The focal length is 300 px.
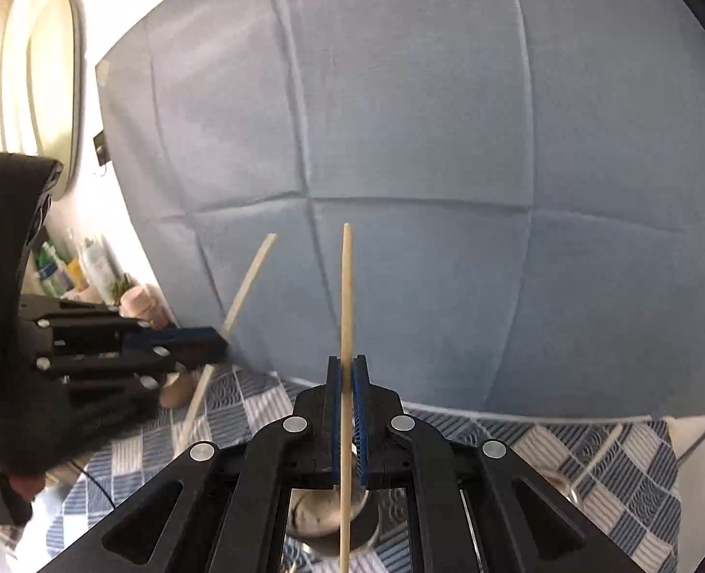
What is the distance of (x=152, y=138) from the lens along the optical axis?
1.005ft

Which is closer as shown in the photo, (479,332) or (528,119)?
(528,119)

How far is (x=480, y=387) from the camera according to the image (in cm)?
35.6

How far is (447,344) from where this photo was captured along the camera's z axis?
0.33 meters

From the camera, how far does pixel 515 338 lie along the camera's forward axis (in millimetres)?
294

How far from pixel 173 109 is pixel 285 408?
1.541ft

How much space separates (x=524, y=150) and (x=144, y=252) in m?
0.59

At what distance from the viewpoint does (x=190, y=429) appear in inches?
15.94

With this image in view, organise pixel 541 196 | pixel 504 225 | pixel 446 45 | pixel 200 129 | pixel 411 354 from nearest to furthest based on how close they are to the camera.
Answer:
1. pixel 446 45
2. pixel 541 196
3. pixel 504 225
4. pixel 200 129
5. pixel 411 354

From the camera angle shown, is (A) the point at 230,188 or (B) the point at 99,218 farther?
(B) the point at 99,218

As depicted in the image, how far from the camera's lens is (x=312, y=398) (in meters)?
0.09

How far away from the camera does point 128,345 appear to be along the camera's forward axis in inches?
4.75

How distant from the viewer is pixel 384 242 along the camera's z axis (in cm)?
28.5

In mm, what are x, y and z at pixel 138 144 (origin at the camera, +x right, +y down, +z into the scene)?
(-314, -213, 321)

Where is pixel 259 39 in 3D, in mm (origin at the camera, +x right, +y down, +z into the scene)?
(-86, -240, 204)

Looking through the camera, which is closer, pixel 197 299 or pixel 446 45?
pixel 446 45

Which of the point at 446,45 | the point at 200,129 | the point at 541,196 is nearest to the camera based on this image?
the point at 446,45

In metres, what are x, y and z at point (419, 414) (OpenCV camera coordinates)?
(0.102, 0.191, 0.412)

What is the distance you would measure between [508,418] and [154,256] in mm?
650

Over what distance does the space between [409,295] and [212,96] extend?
0.31 meters

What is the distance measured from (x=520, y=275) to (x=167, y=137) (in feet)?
1.45

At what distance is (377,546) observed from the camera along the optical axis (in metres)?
0.26

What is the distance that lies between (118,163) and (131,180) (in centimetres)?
5.1
